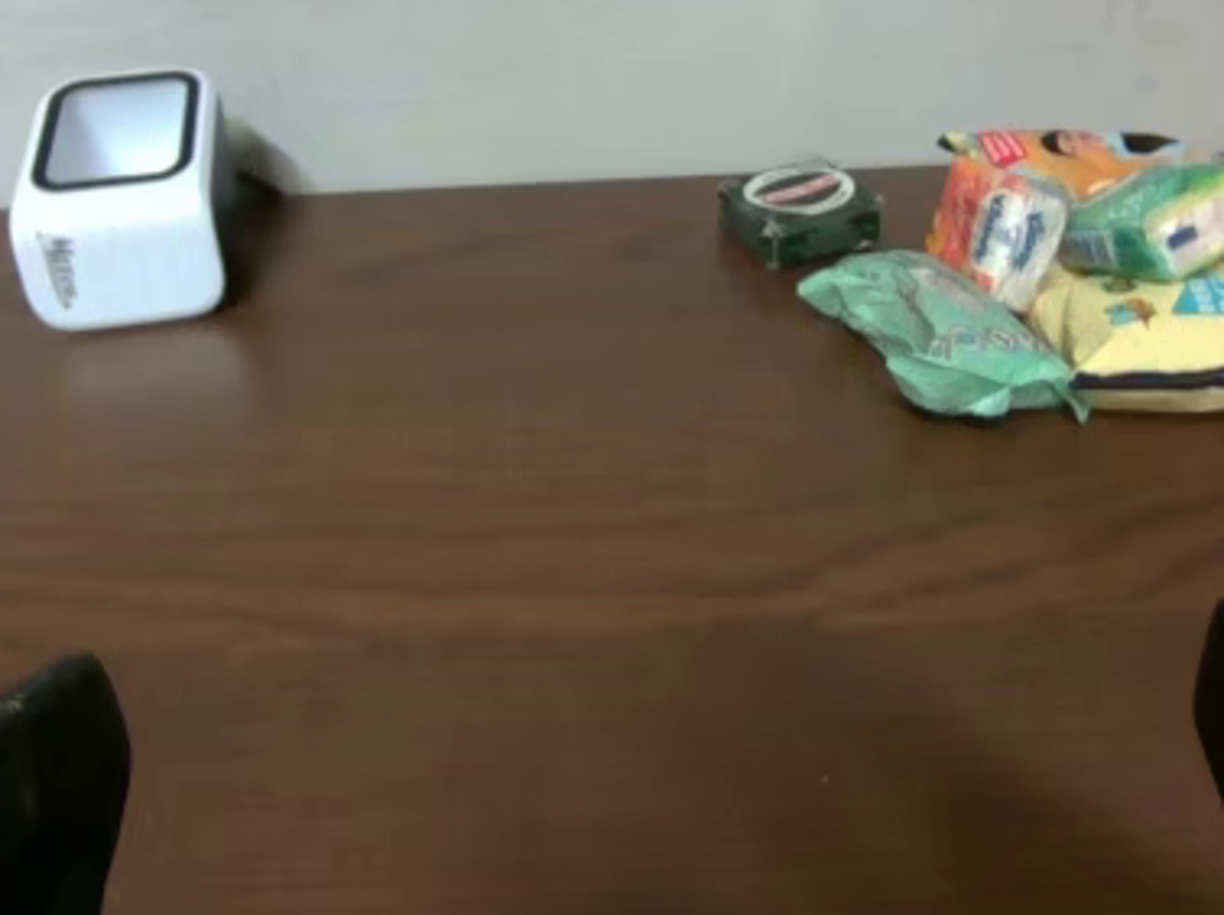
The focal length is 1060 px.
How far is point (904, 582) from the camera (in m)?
0.333
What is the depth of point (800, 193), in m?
0.501
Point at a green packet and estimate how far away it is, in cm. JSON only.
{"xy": [975, 365], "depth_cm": 39.0}
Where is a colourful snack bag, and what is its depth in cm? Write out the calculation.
Location: (998, 228)
Endpoints: (977, 279), (1015, 175)
Size in the image = sqrt((1015 - 977)^2 + (279 - 175)^2) = 111 px
Actual size: about 4.5 cm
Distance from the camera = focal length * actual size / size in the image = 1060 * 4.5 / 111 = 43.0 cm
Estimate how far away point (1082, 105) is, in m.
0.583
